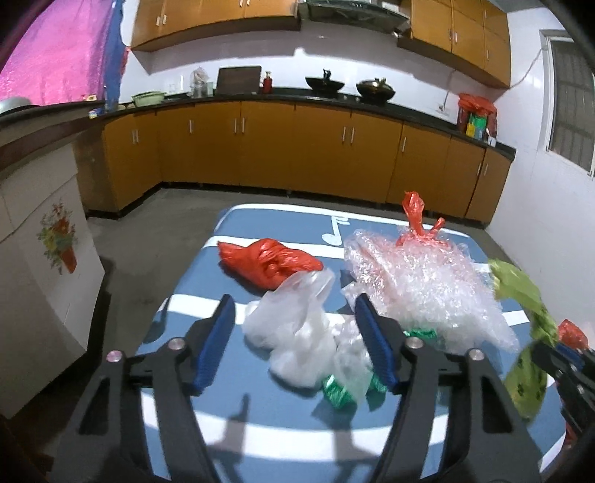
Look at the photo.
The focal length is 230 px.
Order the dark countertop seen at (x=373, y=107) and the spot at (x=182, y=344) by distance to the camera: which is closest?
The spot at (x=182, y=344) is closer.
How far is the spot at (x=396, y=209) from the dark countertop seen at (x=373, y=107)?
Somewhere around 2.7 ft.
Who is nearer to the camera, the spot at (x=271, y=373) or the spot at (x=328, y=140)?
The spot at (x=271, y=373), it seems.
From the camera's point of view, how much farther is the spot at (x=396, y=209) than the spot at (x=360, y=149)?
About 0.8 ft.
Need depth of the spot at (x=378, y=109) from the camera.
Somewhere near 4.1 ft.
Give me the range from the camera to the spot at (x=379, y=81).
About 4.1 ft.
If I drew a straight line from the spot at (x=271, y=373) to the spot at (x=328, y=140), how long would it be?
I get 4.9 ft.
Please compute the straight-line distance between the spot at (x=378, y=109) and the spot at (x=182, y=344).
I get 5.3 ft.
